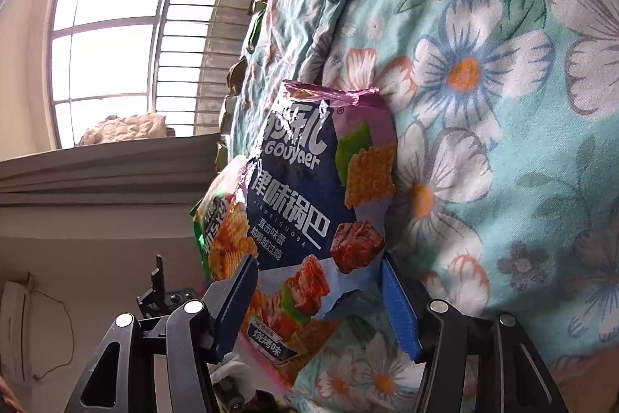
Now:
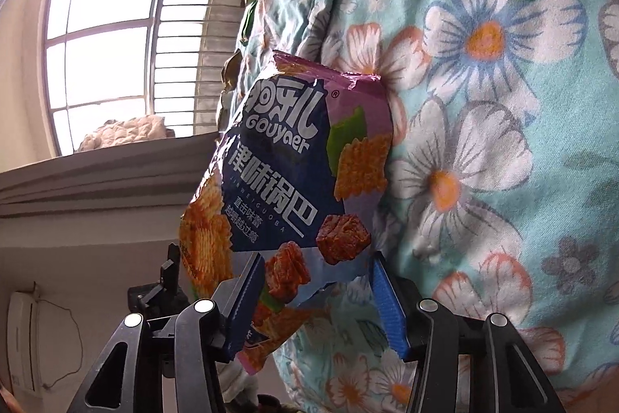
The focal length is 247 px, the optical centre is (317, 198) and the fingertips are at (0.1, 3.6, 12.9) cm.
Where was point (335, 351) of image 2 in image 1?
[325, 346]
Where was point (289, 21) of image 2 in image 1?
[295, 37]
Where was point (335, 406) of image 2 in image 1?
[322, 398]
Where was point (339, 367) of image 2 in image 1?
[328, 361]
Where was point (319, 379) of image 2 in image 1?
[309, 373]
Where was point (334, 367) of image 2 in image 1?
[323, 361]
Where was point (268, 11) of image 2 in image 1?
[275, 24]
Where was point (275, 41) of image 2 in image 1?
[281, 54]
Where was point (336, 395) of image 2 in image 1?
[324, 388]
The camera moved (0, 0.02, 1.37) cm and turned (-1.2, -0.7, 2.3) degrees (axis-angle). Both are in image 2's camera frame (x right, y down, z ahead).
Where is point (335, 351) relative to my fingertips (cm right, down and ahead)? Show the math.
Match in image 1: (325, 346)
Lens distortion: too large to triangulate
Estimated depth ≈ 12.2 cm
Right of the camera ≈ 1.0 cm
Down from the camera ≈ 8.8 cm
Offset = (right, down, depth) - fingertips = (1.0, 8.8, 12.2) - (0.1, 3.6, 12.9) = (0.9, 5.2, -0.7) cm
Between the fingers? no
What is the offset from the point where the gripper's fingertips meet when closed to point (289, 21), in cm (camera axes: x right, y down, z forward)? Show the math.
Match in image 1: (295, 37)
Lens distortion: too large to triangulate
Estimated depth ≈ 13.1 cm
Right of the camera ≈ -1.8 cm
Down from the camera ≈ -11.5 cm
Offset = (right, down, depth) - fingertips = (-1.8, -11.5, 13.1) - (0.1, 3.6, 12.9) = (-1.9, -15.1, 0.2) cm
Between the fingers? no
